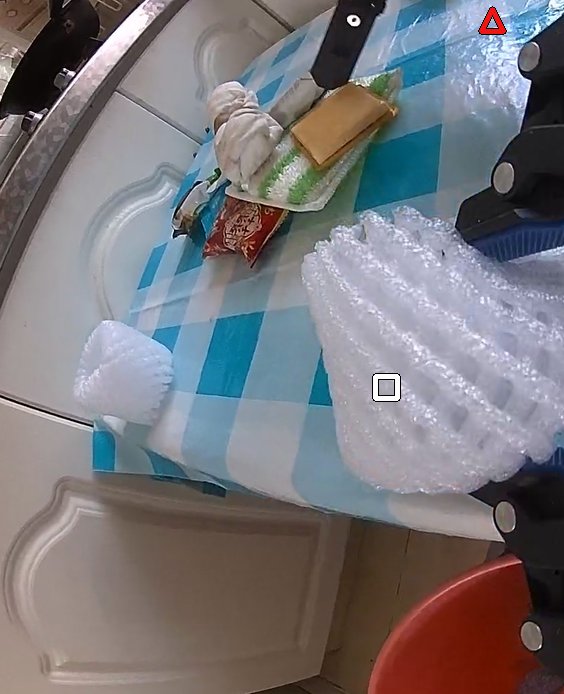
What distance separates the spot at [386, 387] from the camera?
92 mm.
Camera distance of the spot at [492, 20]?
208 mm.
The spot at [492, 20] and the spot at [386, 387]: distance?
305 mm.
